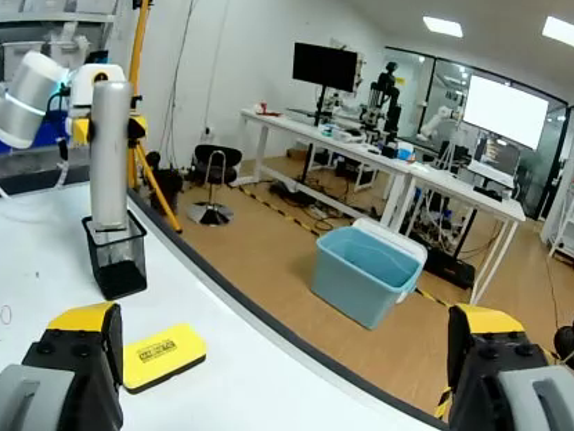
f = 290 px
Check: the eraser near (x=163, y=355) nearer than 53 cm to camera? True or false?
True

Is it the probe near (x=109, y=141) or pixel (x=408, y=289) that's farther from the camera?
Pixel (x=408, y=289)

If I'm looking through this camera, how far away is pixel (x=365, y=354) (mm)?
Approximately 1293 mm

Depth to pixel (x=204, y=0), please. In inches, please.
Approximately 85 in

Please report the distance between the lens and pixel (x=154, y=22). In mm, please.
Approximately 1930 mm

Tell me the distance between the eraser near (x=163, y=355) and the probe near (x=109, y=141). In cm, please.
Approximately 25 cm

